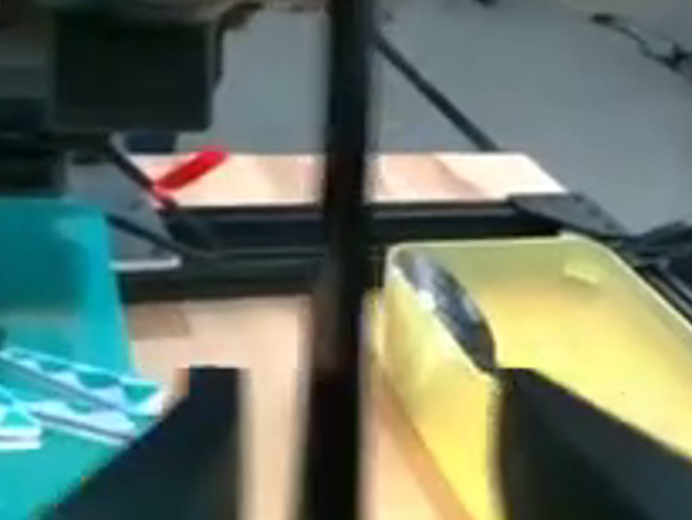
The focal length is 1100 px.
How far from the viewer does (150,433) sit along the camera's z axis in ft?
0.291

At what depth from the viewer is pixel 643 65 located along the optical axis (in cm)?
416.6

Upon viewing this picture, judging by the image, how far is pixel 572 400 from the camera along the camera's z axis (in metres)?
0.100

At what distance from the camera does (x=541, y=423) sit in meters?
0.095

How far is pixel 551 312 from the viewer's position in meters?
0.591

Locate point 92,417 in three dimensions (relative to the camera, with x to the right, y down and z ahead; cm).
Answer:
(-9.0, 5.5, 38.5)

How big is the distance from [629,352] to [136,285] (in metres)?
0.259

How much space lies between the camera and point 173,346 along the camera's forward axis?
556 millimetres

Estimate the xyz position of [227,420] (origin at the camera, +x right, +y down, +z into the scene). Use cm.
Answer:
(-1.0, 1.3, 9.2)

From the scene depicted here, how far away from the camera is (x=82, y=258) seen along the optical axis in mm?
536

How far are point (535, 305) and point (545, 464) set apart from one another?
0.501 meters

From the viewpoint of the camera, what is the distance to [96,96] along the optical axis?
0.230 meters

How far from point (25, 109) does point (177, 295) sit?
0.440 feet

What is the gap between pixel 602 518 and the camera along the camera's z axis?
8.4 cm

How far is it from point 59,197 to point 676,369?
323 mm

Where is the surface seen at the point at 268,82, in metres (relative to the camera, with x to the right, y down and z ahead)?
(-0.239, -0.536, 3.311)
